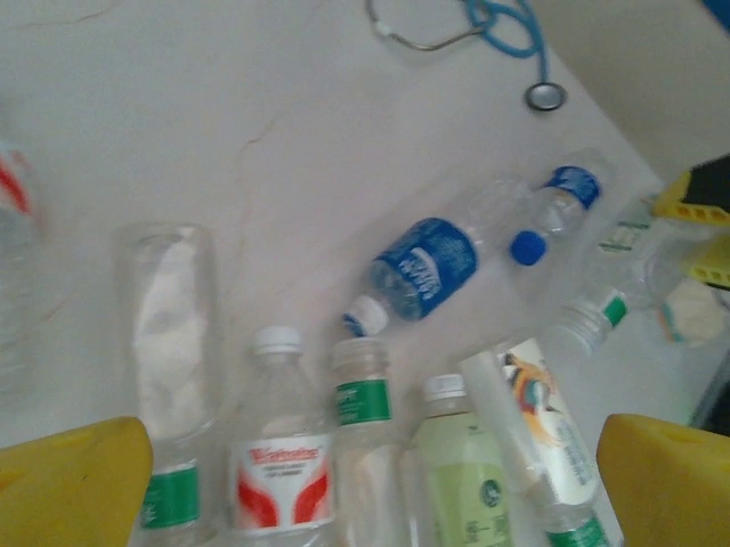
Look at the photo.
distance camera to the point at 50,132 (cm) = 33.4
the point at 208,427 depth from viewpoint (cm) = 25.6
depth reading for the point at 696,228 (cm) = 34.2
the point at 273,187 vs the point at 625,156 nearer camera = point at 273,187
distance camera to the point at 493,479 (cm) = 29.6
